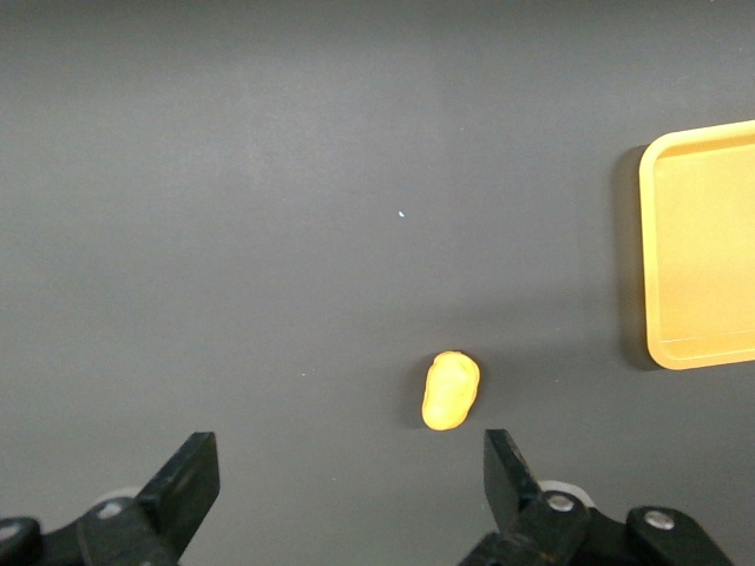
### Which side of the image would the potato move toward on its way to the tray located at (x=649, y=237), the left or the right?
Right

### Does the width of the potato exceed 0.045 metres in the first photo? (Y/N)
Y

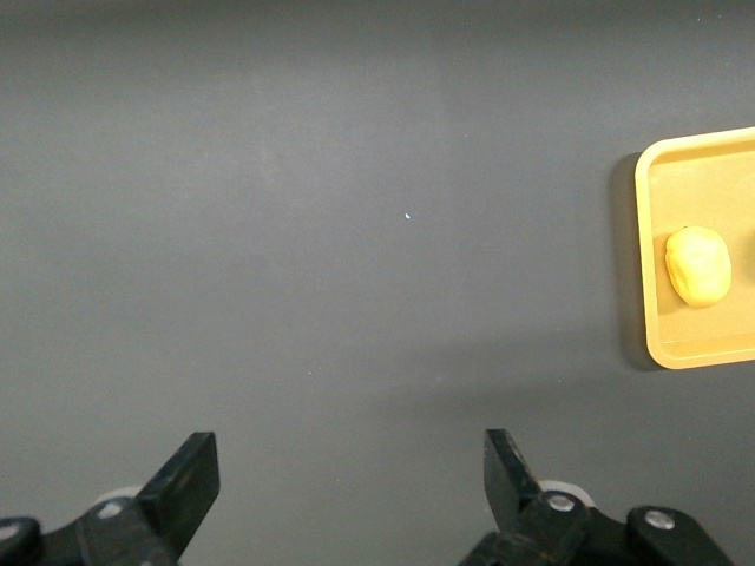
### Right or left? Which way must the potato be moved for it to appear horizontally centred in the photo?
Left

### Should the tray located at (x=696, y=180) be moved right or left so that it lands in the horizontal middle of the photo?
Left

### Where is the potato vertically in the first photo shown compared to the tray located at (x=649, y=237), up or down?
Down

